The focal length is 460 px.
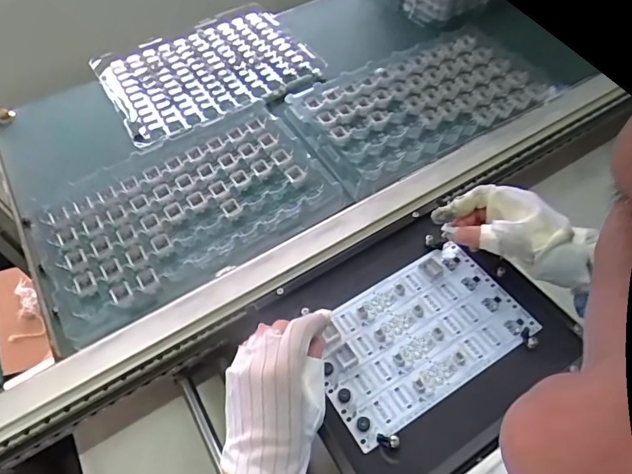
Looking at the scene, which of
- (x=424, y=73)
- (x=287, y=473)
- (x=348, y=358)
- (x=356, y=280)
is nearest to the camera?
(x=287, y=473)

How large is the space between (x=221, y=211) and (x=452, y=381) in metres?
0.32

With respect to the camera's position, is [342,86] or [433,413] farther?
[342,86]

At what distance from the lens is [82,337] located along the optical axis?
46.6cm

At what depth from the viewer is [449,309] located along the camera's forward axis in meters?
0.47

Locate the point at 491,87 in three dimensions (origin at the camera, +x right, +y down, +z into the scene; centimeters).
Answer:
(24.9, -21.2, 64.8)

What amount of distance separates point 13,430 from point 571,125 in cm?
73.4

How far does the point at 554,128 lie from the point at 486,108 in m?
0.09

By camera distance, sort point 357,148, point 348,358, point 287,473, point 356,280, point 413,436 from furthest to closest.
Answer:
point 357,148 → point 356,280 → point 348,358 → point 413,436 → point 287,473

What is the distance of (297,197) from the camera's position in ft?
1.82

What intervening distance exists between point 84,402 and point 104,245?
0.17 metres

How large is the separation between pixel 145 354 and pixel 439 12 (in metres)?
0.69

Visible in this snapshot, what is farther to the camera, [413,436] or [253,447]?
[413,436]

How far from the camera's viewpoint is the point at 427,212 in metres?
0.54

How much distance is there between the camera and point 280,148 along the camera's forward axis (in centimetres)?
59.2

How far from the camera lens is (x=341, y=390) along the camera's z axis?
423mm

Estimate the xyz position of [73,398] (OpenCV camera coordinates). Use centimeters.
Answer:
(-23.3, 15.5, 43.8)

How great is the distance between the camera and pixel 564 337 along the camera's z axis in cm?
43.5

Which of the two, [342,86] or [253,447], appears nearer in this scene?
[253,447]

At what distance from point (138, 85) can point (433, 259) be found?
510 mm

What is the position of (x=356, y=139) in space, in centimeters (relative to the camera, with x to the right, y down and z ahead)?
(5.3, -12.8, 60.1)

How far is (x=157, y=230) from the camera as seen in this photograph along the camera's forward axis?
53.5 centimetres

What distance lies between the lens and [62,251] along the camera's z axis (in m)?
0.52
